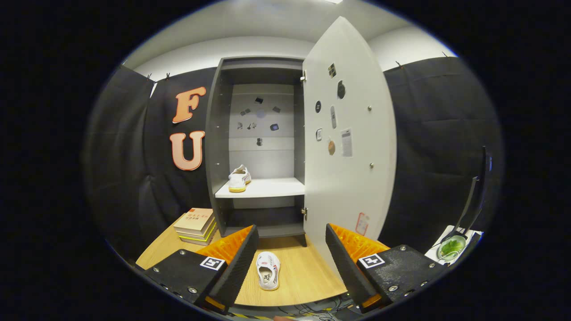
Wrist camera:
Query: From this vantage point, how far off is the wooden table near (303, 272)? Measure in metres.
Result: Somewhere near 0.387 m.
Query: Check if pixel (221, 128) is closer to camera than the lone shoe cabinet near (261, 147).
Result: Yes.
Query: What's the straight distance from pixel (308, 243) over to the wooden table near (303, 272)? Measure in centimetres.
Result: My estimate is 19.3 cm.
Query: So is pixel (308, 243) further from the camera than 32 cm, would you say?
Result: Yes.
